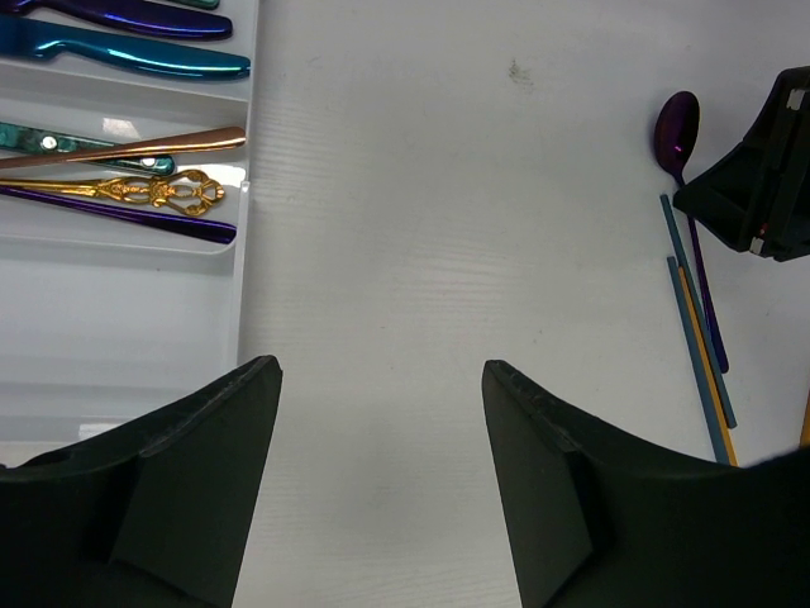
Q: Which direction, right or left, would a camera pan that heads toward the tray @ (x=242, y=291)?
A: left
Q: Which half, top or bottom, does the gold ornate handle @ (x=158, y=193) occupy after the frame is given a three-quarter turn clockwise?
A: bottom
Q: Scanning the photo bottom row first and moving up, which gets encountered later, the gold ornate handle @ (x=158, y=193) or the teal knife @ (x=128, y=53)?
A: the teal knife
